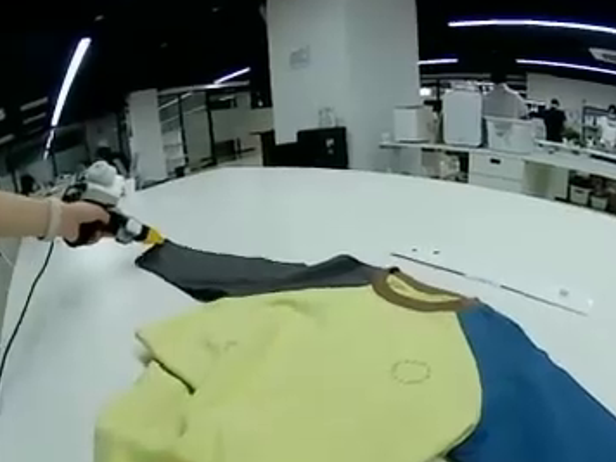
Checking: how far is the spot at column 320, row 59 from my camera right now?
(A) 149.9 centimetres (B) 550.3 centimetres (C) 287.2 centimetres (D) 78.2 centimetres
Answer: C
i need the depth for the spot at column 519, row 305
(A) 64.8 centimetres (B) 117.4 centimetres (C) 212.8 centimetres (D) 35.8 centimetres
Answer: D
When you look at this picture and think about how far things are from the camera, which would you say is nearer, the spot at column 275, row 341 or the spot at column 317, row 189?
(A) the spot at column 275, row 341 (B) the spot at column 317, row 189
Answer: A
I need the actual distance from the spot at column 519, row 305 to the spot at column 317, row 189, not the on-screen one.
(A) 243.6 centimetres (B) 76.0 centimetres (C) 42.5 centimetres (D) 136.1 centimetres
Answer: B
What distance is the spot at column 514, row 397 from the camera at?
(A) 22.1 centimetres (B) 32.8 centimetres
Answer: A
